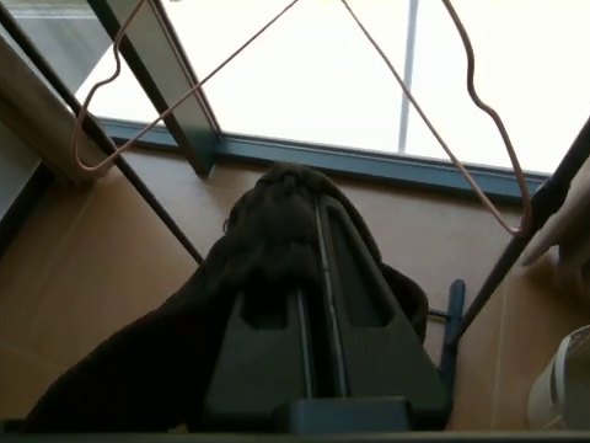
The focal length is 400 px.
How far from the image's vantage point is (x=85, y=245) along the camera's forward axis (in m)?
1.721

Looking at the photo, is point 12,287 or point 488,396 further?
point 12,287

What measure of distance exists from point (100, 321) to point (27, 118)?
2.959 feet

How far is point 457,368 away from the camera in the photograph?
123.7cm

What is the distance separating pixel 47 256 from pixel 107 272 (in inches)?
13.74

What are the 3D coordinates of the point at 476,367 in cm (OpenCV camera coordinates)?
(54.2, 43.8, 122.8)

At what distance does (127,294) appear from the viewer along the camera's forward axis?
1559mm

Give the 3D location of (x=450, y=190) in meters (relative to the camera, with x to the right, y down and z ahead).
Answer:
(0.557, -0.113, 1.475)

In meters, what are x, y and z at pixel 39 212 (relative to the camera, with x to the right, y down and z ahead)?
(-1.244, -0.045, 1.872)

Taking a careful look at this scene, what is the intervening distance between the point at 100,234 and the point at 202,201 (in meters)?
0.490

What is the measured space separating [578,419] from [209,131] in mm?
1552

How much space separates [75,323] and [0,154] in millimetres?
878

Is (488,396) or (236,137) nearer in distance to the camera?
(488,396)

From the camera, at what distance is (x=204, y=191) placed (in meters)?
1.731

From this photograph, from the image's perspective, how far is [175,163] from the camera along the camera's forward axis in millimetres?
1843

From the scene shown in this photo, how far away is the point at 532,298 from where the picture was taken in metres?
1.294

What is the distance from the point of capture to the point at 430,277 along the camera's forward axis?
4.511 ft

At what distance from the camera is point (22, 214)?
6.066 ft

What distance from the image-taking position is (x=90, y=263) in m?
1.666

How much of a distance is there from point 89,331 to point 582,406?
1.623 metres
